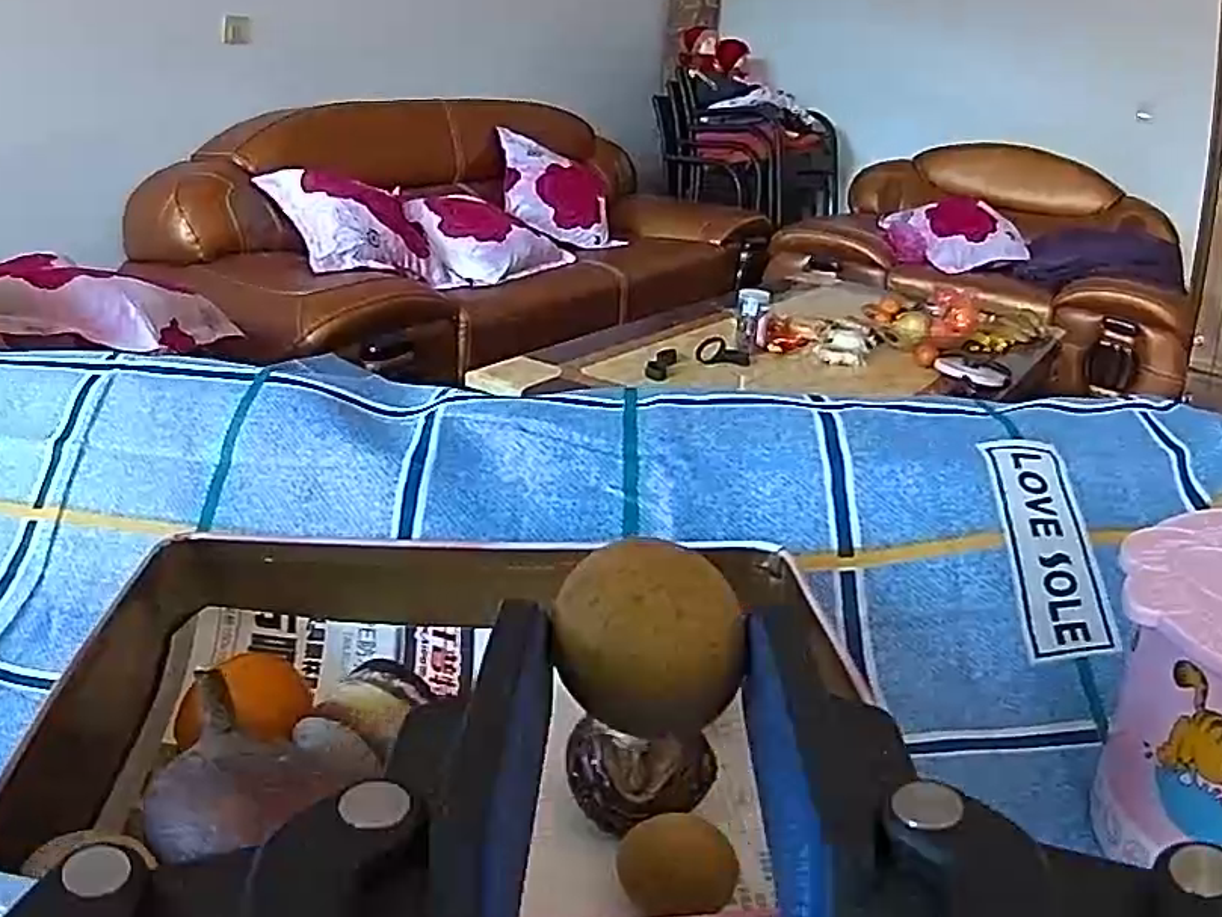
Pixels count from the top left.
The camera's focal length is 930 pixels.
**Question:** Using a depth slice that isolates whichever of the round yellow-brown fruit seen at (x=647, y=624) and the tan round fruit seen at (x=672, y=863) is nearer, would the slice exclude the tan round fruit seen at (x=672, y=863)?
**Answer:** Yes

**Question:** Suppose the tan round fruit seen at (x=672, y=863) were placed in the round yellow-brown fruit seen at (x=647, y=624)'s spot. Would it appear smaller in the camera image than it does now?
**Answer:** No

